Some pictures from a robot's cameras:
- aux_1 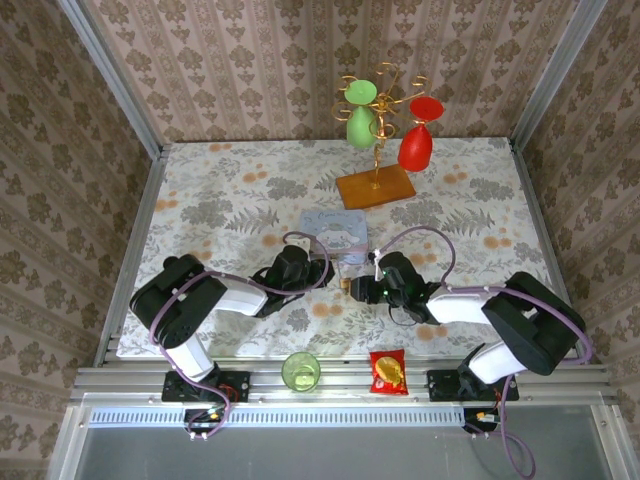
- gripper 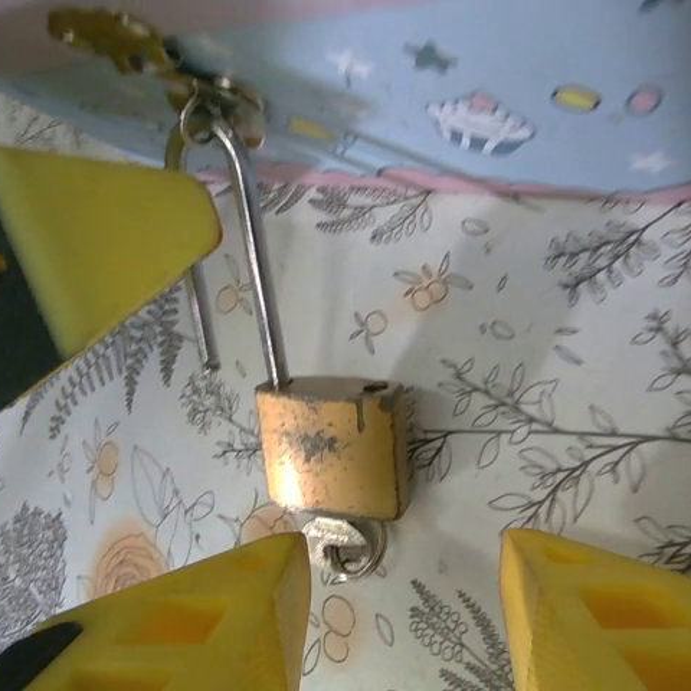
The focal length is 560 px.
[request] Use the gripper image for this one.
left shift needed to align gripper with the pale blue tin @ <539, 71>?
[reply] no
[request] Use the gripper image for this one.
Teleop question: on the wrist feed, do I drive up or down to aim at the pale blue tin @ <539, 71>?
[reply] up
